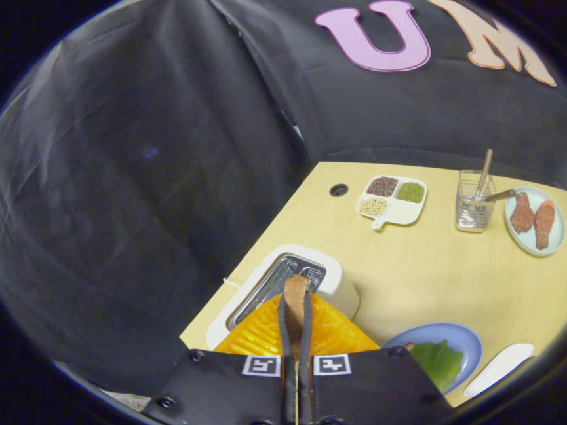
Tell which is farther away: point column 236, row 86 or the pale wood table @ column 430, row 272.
point column 236, row 86
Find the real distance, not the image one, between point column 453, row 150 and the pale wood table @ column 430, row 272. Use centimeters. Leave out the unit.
46.2
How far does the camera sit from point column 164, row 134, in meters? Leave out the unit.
0.562
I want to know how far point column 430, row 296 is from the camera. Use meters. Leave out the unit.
0.277
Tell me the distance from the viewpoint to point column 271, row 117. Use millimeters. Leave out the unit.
753
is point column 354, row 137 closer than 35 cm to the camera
No.
